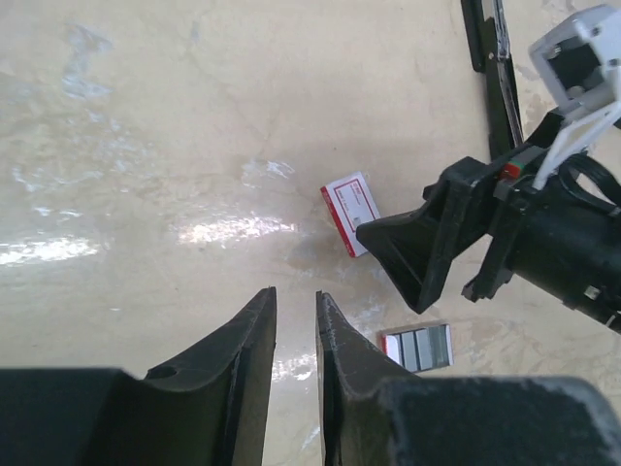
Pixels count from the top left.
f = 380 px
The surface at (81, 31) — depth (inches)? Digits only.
11.1

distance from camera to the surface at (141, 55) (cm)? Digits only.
29.6

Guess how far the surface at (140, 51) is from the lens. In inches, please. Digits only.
11.7

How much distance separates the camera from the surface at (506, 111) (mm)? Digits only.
395

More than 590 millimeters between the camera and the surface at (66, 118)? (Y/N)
N.

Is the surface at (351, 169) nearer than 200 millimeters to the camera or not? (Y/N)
N.

